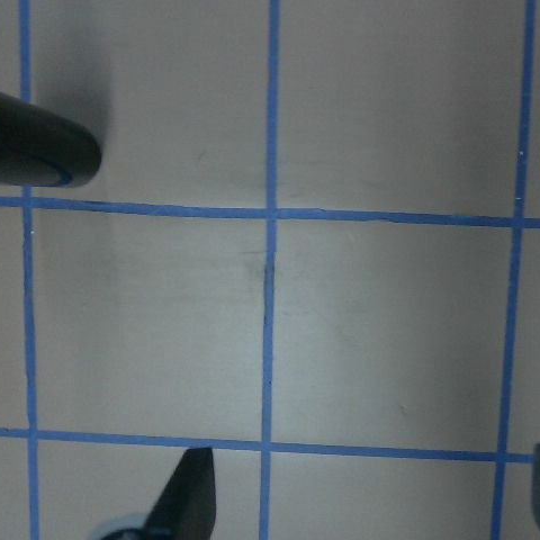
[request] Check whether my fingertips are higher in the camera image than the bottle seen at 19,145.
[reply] No.
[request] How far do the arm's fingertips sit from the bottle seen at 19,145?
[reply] About 0.360 m from the bottle seen at 19,145.
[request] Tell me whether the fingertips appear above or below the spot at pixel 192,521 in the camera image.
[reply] The fingertips appear above the spot at pixel 192,521 in the camera image.
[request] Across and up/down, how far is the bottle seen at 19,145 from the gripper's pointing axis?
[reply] Move 0.241 m to the left and 0.126 m up.
